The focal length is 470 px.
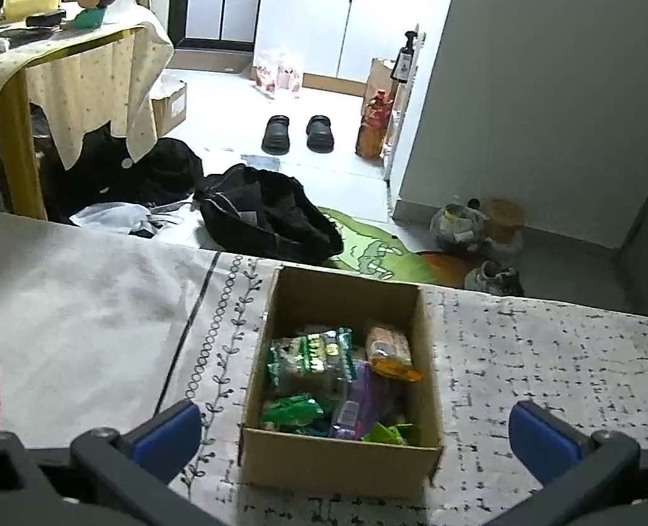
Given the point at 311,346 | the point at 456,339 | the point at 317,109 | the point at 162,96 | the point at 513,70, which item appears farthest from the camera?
the point at 317,109

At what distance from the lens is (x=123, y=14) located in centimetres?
66.8

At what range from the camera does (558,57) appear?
1.199m

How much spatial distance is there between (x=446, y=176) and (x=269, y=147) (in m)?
0.734

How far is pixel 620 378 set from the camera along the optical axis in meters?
0.523

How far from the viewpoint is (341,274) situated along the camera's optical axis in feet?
1.573

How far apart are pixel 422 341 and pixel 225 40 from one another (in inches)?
118.12

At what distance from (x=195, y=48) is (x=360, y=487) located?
3.152 meters

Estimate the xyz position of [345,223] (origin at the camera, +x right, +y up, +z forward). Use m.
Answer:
(0.070, 0.128, 1.538)

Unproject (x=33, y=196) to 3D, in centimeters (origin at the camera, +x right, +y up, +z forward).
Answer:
(-61.9, 14.9, 85.7)

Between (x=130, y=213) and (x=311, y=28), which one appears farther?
(x=311, y=28)

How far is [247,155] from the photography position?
179.6 cm

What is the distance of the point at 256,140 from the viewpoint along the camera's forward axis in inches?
76.32

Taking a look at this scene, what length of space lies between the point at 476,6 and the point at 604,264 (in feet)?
3.532

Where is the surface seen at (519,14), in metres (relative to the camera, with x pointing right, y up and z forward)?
(0.547, 0.732, 1.140)

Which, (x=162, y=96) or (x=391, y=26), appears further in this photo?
(x=391, y=26)

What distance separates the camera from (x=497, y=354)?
0.548 meters

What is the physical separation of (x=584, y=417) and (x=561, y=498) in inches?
20.21

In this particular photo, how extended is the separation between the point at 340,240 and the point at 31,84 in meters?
0.964

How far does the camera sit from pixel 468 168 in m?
1.476

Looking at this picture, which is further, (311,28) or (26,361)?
(311,28)

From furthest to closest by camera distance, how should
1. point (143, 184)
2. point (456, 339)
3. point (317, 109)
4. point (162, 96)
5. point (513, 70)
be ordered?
point (317, 109) > point (162, 96) > point (143, 184) > point (513, 70) > point (456, 339)

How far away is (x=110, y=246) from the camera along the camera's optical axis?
598mm
